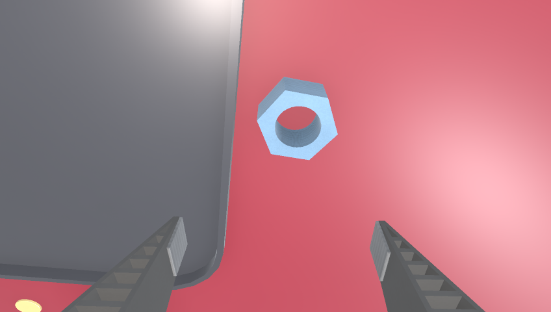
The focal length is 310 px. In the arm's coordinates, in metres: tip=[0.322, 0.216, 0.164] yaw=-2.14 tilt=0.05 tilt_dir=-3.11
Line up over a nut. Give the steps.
Nut: at (303, 137)
Spot straight below the gripper: (276, 144)
Gap right in the picture ≈ 0.015 m
Gap up in the picture ≈ 0.011 m
Picture right, in the arm's axes = (cos(yaw), sin(yaw)) = (cos(-2.14), sin(-2.14)) = (-0.539, -0.842)
Picture up, in the arm's axes = (-sin(yaw), cos(yaw)) = (0.842, -0.539)
Move = gap right × picture right + gap up × picture up = 0.015 × (-0.539, -0.842) + 0.011 × (0.842, -0.539) = (0.001, -0.019) m
New position = tip + move = (0.322, 0.216) + (0.001, -0.019) = (0.323, 0.197) m
Length of the move = √(0.001² + (-0.019)²) = 0.019 m
Lined up already (within 0.02 m)? 0.019 < 0.02, so yes
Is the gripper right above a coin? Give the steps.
Coin: at (28, 305)
Spot straight below the gripper: (276, 144)
Gap right in the picture ≈ -0.228 m
Gap up in the picture ≈ -0.172 m
Picture right, in the arm's axes = (cos(yaw), sin(yaw)) = (cos(-2.14), sin(-2.14)) = (-0.539, -0.842)
Picture up, in the arm's axes = (-sin(yaw), cos(yaw)) = (0.842, -0.539)
Move = gap right × picture right + gap up × picture up = -0.228 × (-0.539, -0.842) + (-0.172) × (0.842, -0.539) = (-0.022, 0.285) m
New position = tip + move = (0.322, 0.216) + (-0.022, 0.285) = (0.300, 0.501) m
Length of the move = √((-0.022)² + 0.285²) = 0.286 m
Lined up (within 0.02 m)? 0.286 ≥ 0.02, so no
